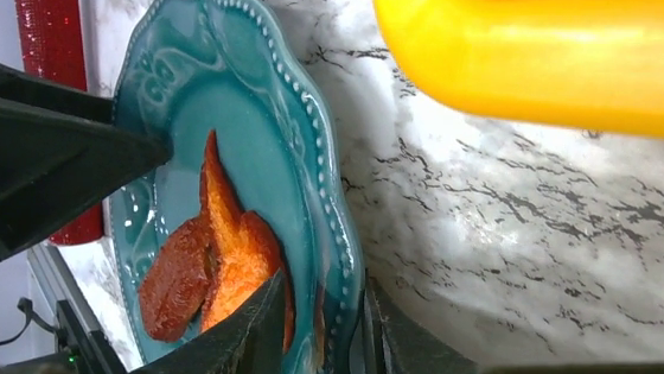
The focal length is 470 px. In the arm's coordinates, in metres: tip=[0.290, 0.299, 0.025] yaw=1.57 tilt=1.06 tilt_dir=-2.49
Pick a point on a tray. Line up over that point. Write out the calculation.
Tray: pixel (553, 36)
Where the gripper would land: (323, 288)
Error right in the picture ≈ 0.093 m
Error up in the picture ≈ 0.047 m
Picture right, in the arm's axes = (cos(yaw), sin(yaw)) = (cos(1.57), sin(1.57)) = (0.001, 1.000)
Picture up, in the arm's axes = (-sin(yaw), cos(yaw)) = (-1.000, 0.001)
Move = error right * picture right + error up * picture up = 0.093 * (0.001, 1.000) + 0.047 * (-1.000, 0.001) = (-0.047, 0.093) m
Target = tip + move = (0.290, 0.299) + (-0.047, 0.093) = (0.243, 0.392) m
Length of the move = sqrt((-0.047)^2 + 0.093^2) = 0.104 m
Lined up already (within 0.02 m)? 0.104 >= 0.02, so no
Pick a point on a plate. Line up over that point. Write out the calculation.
Plate: pixel (281, 153)
Where the gripper would land: (323, 288)
Error right in the picture ≈ -0.027 m
Error up in the picture ≈ 0.044 m
Picture right, in the arm's axes = (cos(yaw), sin(yaw)) = (cos(1.57), sin(1.57)) = (0.001, 1.000)
Picture up, in the arm's axes = (-sin(yaw), cos(yaw)) = (-1.000, 0.001)
Move = error right * picture right + error up * picture up = -0.027 * (0.001, 1.000) + 0.044 * (-1.000, 0.001) = (-0.044, -0.027) m
Target = tip + move = (0.290, 0.299) + (-0.044, -0.027) = (0.246, 0.272) m
Length of the move = sqrt((-0.044)^2 + (-0.027)^2) = 0.052 m
Lined up already (within 0.02 m)? 0.052 >= 0.02, so no
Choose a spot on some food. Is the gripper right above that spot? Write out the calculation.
Food: pixel (227, 261)
Where the gripper would land: (323, 288)
Error right in the picture ≈ -0.050 m
Error up in the picture ≈ 0.003 m
Picture right, in the arm's axes = (cos(yaw), sin(yaw)) = (cos(1.57), sin(1.57)) = (0.001, 1.000)
Picture up, in the arm's axes = (-sin(yaw), cos(yaw)) = (-1.000, 0.001)
Move = error right * picture right + error up * picture up = -0.050 * (0.001, 1.000) + 0.003 * (-1.000, 0.001) = (-0.003, -0.050) m
Target = tip + move = (0.290, 0.299) + (-0.003, -0.050) = (0.287, 0.249) m
Length of the move = sqrt((-0.003)^2 + (-0.050)^2) = 0.050 m
Lined up (within 0.02 m)? 0.050 >= 0.02, so no
